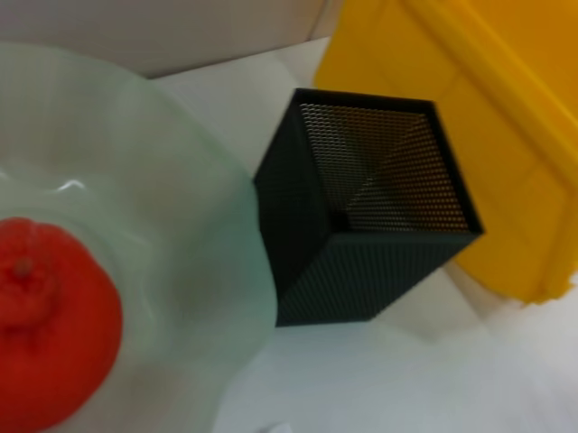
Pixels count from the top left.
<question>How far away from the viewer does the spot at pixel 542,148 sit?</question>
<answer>267 mm</answer>
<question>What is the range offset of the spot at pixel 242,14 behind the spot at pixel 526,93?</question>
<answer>83 mm</answer>
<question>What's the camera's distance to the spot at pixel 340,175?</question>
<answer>298 mm</answer>
